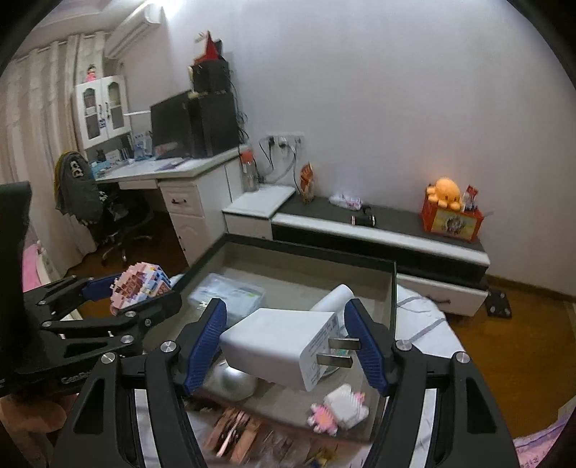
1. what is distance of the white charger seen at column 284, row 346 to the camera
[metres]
About 0.089 m.
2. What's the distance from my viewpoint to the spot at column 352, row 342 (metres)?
About 0.092 m.
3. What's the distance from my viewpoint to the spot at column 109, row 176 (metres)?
About 1.368 m.
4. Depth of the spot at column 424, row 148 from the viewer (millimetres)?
About 936 mm.
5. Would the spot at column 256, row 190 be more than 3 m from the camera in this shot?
No.
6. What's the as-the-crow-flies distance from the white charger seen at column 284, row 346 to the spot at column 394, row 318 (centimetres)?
About 17.9 cm.
